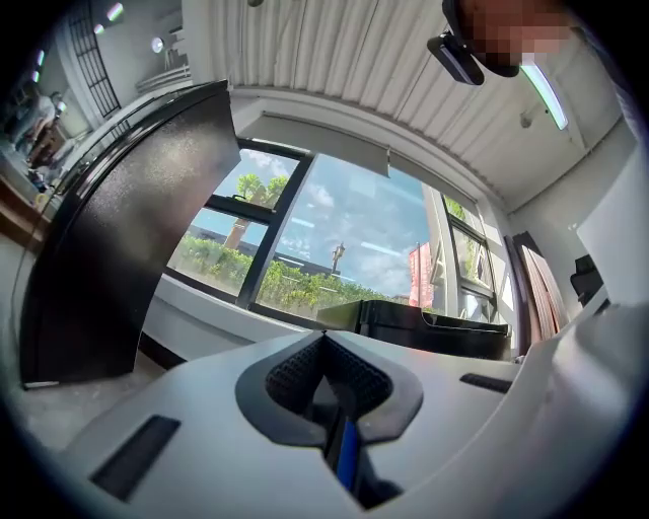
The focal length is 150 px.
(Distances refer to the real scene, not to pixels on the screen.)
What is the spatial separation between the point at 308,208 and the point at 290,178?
31.5cm

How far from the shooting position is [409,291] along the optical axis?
3.904 feet

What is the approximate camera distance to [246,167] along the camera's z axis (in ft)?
4.20

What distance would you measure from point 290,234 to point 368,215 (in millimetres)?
729

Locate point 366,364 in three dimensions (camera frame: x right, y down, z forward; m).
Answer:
(0.022, 0.055, 0.067)

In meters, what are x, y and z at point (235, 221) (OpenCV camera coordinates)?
(-0.675, -0.269, 1.080)

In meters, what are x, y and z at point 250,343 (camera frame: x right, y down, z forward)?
(-0.292, 0.354, 0.539)

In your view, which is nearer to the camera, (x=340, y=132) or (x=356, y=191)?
(x=356, y=191)

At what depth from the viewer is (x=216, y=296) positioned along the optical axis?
81.2cm

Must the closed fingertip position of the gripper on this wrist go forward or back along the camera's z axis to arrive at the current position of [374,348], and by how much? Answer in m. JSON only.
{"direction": "back", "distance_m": 0.031}

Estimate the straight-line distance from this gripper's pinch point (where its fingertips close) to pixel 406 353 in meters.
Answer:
0.06

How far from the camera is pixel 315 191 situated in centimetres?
131.4

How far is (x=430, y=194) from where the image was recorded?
1732mm

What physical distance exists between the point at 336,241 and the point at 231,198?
3.042 ft

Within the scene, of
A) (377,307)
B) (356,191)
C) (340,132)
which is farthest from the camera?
(340,132)

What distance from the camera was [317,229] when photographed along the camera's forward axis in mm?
1191

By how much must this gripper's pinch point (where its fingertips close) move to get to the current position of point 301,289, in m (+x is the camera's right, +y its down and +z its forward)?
(-0.152, 0.173, 0.906)

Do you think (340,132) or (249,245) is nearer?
(249,245)

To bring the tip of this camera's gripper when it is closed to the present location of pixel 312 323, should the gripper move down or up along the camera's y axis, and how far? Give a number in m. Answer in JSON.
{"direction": "down", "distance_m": 0.354}

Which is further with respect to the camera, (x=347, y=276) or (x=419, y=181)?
(x=419, y=181)

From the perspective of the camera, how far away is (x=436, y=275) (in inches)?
51.75

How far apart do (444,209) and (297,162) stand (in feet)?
5.91

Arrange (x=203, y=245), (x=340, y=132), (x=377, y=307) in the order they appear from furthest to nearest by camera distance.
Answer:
(x=340, y=132), (x=203, y=245), (x=377, y=307)

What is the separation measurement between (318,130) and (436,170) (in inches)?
68.09

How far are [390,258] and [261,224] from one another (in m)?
1.09

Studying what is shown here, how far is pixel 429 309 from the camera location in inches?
46.41

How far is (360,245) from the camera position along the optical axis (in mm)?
1224
